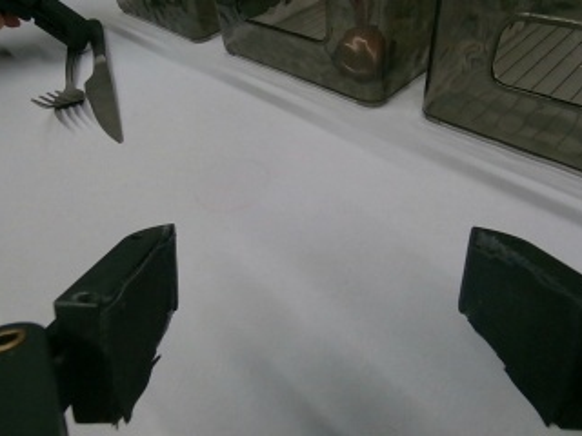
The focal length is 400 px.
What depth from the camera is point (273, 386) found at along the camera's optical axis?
0.13 m

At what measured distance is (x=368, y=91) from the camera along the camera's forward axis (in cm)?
23.0

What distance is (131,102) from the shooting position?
0.28m

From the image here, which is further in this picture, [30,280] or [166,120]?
[166,120]

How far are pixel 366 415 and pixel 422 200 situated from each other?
97mm

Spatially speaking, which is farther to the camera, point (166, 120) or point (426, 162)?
point (166, 120)

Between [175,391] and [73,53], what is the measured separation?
1.093 ft

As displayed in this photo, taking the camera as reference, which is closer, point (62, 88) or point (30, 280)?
point (30, 280)

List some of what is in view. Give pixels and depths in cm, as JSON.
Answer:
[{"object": "knife", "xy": [106, 97], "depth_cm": 28.4}]

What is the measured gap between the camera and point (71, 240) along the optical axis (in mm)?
190

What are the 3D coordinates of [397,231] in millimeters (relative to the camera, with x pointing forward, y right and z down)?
(170, 45, 6)

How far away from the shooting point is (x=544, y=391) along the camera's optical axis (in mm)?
72

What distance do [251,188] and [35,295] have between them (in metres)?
0.11

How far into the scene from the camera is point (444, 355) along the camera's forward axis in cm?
13.2

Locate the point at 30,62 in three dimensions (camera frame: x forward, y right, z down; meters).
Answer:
(0.348, -0.236, -0.141)

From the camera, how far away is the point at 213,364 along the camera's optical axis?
0.456ft

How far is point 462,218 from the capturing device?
171 millimetres

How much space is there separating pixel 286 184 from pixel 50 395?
15.8 cm
